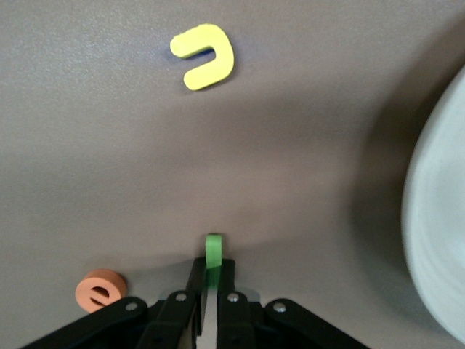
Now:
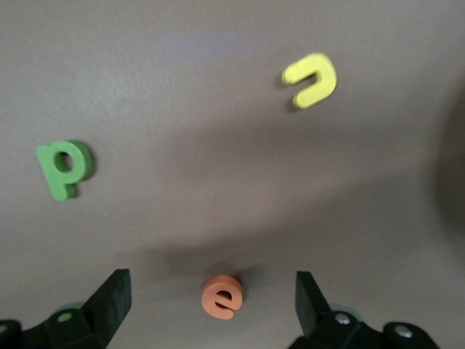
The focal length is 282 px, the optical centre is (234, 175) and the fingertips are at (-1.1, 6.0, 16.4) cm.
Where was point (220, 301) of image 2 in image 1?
[96, 297]
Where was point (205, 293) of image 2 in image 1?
[79, 286]
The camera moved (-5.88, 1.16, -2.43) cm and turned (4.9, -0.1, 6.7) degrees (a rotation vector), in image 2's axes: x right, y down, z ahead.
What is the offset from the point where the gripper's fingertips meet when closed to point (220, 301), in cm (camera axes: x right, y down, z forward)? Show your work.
Same point in image 1: (96, 297)
Lens distortion: small
Corrected for the turn = (96, 297) rotated by (-4.9, 0.1, -6.7) degrees = (108, 343)
Shift in x = 108 - 220 = -112 px
Pixels from centre = 108 - 234 = -126 px
Depth = (focal length × move right - pixels from centre × move ahead) / shift = (282 × (-5.88) - (-126) × (-2.43)) / (-112) = (-1658.16 - 306.18) / (-112) = -1964.34 / (-112) = 17.5 cm
Right of the camera = (x - centre x) × depth / focal length = (220 - 234) × 17.5 / 282 = -0.9 cm
Down from the camera = (y - centre y) × depth / focal length = (301 - 175) × 17.5 / 282 = 7.8 cm
From the fingertips = (right, down, depth) - fingertips = (-0.9, 7.8, 17.5) - (-1.1, 6.0, 16.4) = (0.2, 1.8, 1.1) cm
If I closed now, would that point be between the fingertips? no
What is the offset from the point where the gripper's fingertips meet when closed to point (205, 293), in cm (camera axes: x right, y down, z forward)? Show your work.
Same point in image 1: (79, 286)
Lens distortion: small
Corrected for the turn = (79, 286) rotated by (-4.9, 0.1, -6.7) degrees = (89, 333)
Shift in x = 89 - 205 = -116 px
Pixels from centre = 89 - 234 = -145 px
Depth = (focal length × move right - pixels from centre × move ahead) / shift = (282 × (-5.88) - (-145) × (-2.43)) / (-116) = (-1658.16 - 352.35) / (-116) = -2010.51 / (-116) = 17.3 cm
Right of the camera = (x - centre x) × depth / focal length = (205 - 234) × 17.3 / 282 = -1.8 cm
Down from the camera = (y - centre y) × depth / focal length = (293 - 175) × 17.3 / 282 = 7.2 cm
From the fingertips = (right, down, depth) - fingertips = (-1.8, 7.2, 17.3) - (-1.1, 6.0, 16.4) = (-0.7, 1.2, 0.9) cm
If I closed now, would that point be between the fingertips? maybe
